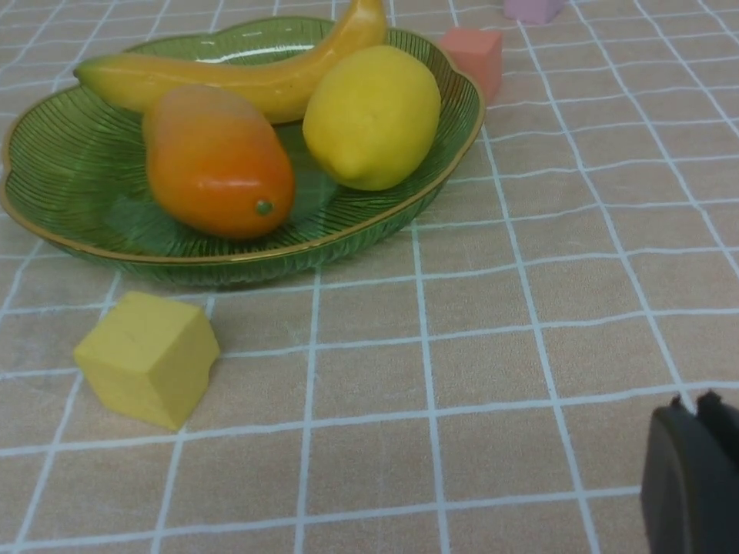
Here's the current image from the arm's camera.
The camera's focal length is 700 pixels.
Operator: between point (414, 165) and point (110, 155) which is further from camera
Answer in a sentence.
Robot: That's point (110, 155).
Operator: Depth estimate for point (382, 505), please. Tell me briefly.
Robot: About 24.1 centimeters from the camera.
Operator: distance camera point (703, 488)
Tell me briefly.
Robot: Maybe 8.0 centimeters.
